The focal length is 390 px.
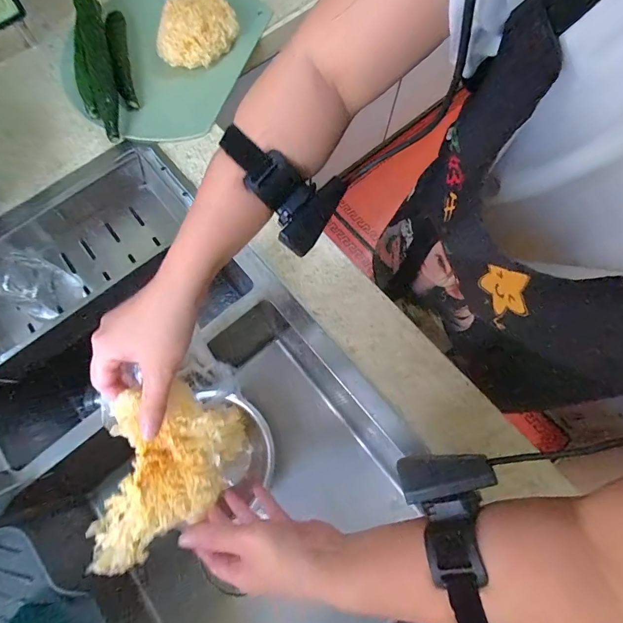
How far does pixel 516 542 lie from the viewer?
0.26m

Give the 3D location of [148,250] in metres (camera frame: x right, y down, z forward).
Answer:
(-0.243, -0.093, 0.554)

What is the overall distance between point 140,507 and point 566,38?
16.56 inches

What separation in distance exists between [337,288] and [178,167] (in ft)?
0.94

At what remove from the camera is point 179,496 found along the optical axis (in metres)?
0.35

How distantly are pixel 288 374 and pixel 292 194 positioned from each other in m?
0.38

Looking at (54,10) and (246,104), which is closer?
(246,104)

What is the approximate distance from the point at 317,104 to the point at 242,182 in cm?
7.9

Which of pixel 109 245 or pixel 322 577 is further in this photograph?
pixel 109 245

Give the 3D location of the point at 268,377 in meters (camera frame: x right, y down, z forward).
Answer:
(-0.071, 0.101, 0.622)

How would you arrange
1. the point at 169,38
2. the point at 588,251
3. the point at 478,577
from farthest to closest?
the point at 169,38 → the point at 478,577 → the point at 588,251

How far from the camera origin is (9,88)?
55.5 cm

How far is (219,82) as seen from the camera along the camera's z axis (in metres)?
0.58

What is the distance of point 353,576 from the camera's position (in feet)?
1.01

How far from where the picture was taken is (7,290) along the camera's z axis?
1.509ft

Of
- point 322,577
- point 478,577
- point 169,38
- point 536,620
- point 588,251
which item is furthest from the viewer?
point 169,38

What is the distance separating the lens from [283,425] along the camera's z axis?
2.005ft

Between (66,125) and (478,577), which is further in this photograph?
(66,125)

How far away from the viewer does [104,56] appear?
0.54 meters

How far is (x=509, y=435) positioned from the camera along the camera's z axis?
440mm

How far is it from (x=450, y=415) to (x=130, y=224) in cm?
50.5

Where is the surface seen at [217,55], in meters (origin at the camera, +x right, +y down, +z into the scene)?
(-0.148, -0.401, 0.559)

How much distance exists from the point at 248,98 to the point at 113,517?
0.36 meters
